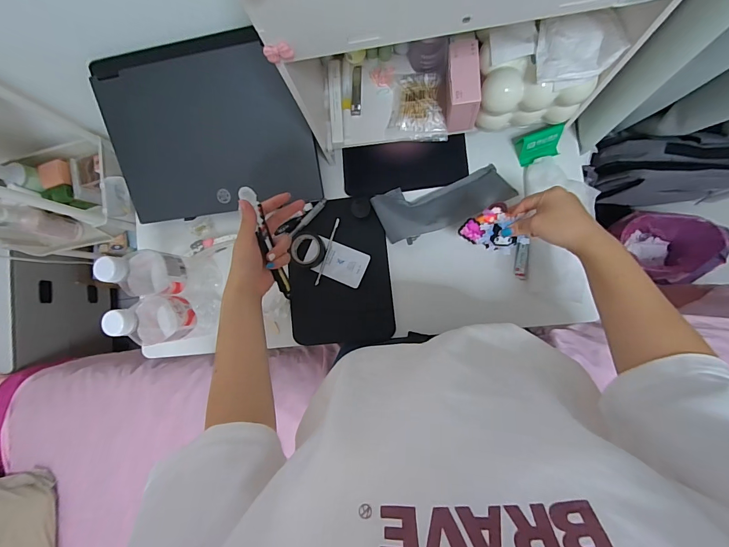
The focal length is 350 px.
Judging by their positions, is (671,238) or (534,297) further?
(671,238)

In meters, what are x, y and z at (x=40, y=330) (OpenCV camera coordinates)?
(-1.014, 0.179, 1.058)

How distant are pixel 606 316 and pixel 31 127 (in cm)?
108.3

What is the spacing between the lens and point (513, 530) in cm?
16.7

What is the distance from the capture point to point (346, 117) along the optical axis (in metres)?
0.549

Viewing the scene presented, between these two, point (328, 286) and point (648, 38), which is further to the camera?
point (328, 286)

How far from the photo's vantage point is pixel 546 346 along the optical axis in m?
0.393

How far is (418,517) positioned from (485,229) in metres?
0.393

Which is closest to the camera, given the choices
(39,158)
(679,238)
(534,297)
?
(534,297)

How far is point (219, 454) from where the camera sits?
29.5 cm

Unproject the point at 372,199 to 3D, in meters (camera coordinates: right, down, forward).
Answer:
(0.012, -0.122, 0.583)

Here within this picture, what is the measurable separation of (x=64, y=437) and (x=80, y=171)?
2.143ft

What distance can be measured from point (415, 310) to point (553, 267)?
0.732ft

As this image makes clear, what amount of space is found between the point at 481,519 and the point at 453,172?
52.0 centimetres

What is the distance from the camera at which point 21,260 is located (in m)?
0.996

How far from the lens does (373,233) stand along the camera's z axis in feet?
1.962

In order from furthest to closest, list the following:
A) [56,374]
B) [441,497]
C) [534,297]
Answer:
[56,374], [534,297], [441,497]

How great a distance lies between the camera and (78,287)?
1177mm

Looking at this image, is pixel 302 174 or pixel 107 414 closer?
pixel 302 174

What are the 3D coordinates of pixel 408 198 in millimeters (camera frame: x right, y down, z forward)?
(74, -128, 607)

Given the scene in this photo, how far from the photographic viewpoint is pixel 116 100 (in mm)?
580

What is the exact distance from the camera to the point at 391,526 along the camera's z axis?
0.175m

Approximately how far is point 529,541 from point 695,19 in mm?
450
